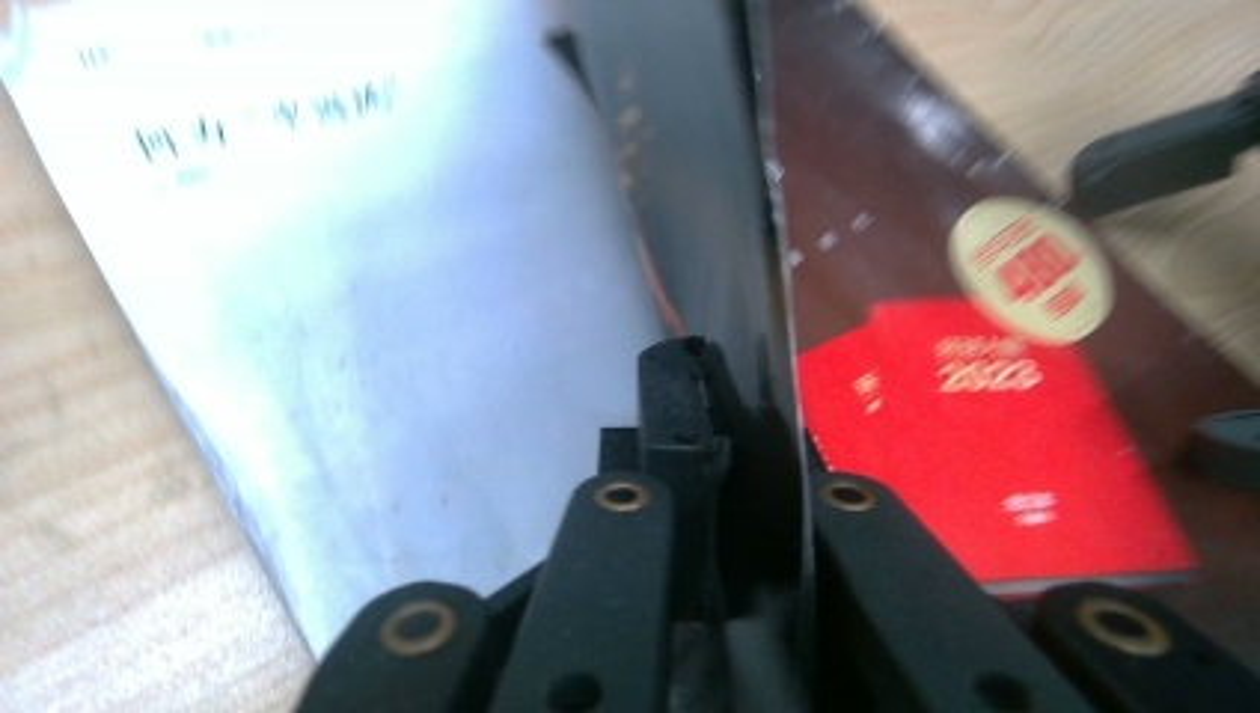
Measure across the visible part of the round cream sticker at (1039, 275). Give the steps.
Physical size ≈ 4.3 cm
Edge pixels: (971, 207), (1091, 327)
Apparent size = √((1091 - 971)² + (327 - 207)²) = 170 px
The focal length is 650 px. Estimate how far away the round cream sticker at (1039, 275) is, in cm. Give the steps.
Depth = focal length · physical size / apparent size = 650 · 4.3 / 170 = 16.4 cm
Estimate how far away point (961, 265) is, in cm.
16.4
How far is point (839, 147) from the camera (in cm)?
17.5
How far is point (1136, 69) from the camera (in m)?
0.245
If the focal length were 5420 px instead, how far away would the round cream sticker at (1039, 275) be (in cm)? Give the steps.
Depth = focal length · physical size / apparent size = 5420 · 4.3 / 170 = 137.1 cm
